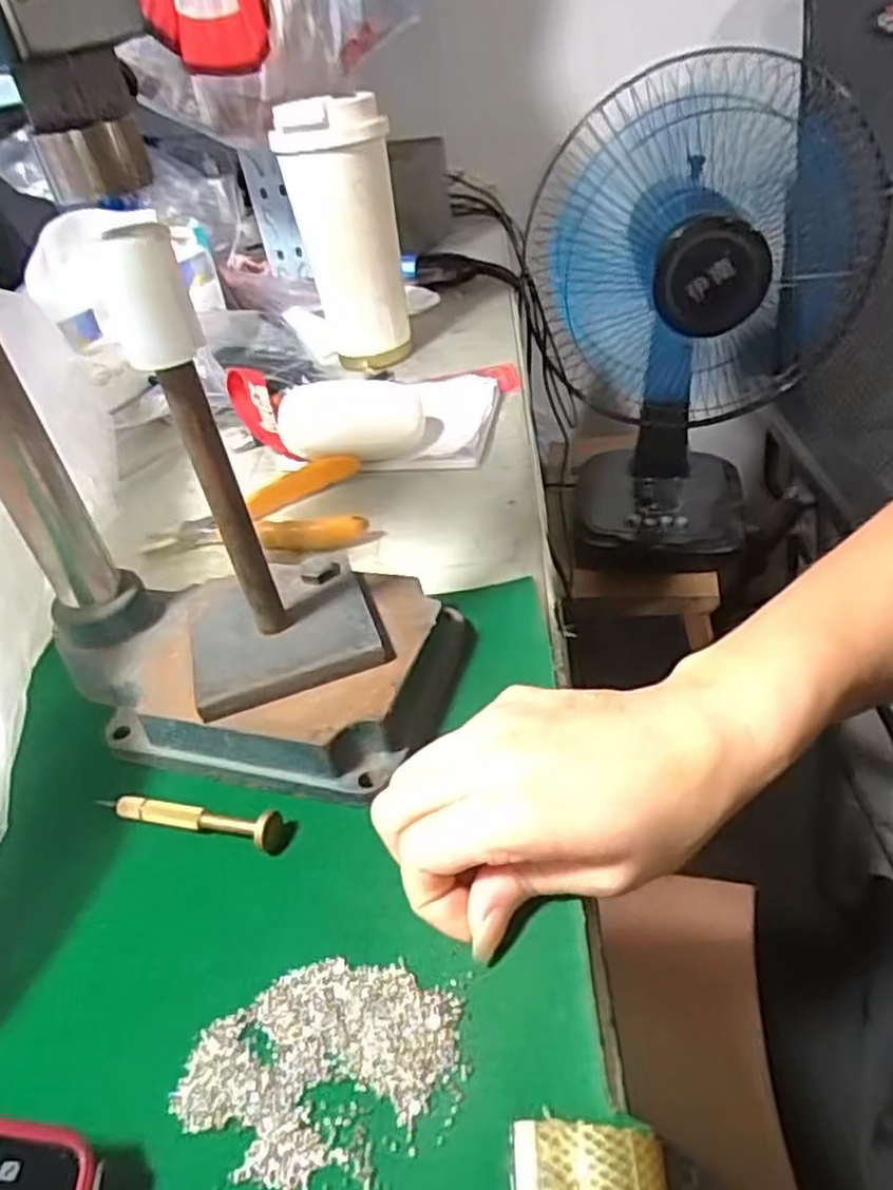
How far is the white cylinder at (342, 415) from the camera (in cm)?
52.3
